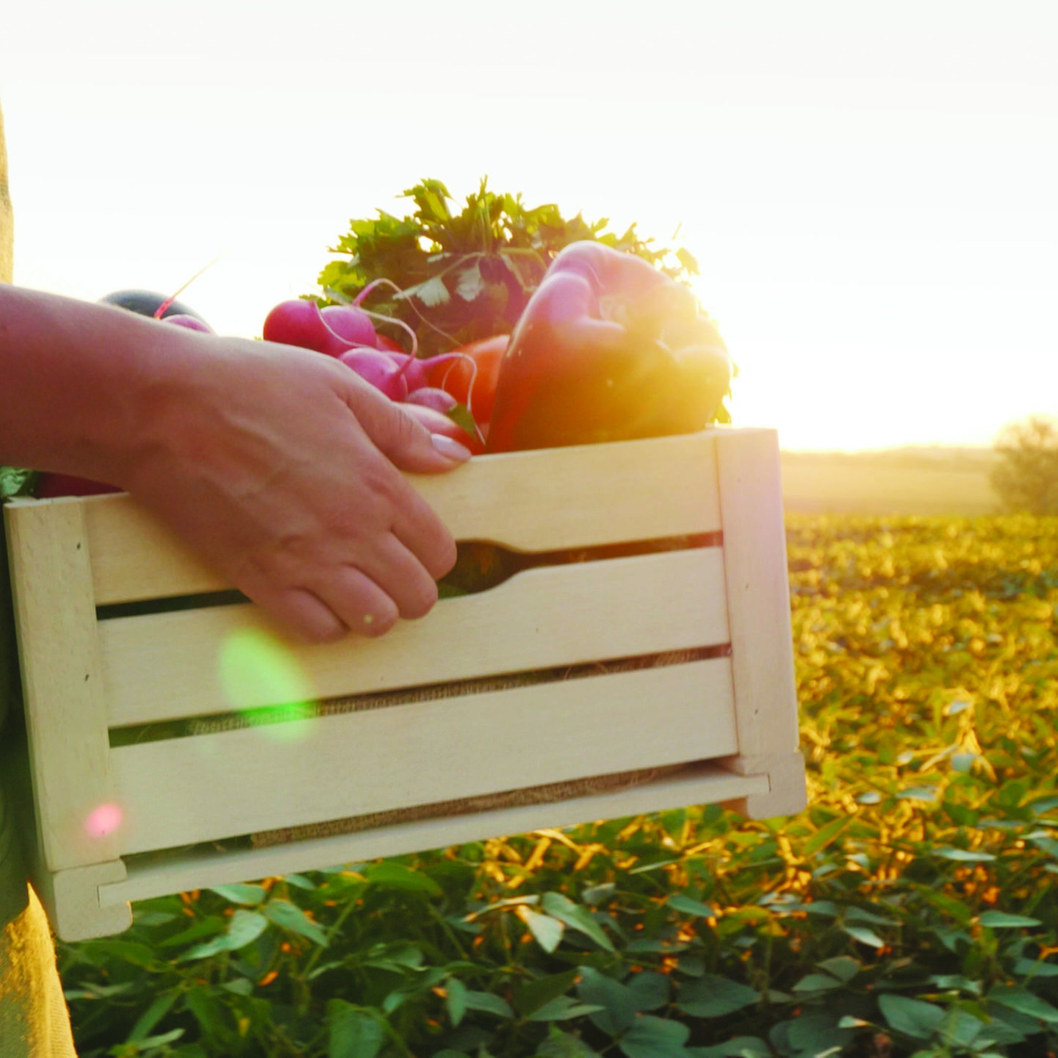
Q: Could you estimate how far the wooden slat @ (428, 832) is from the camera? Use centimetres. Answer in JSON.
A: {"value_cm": 59.9}
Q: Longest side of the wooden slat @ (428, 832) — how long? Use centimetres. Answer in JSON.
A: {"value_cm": 28.0}
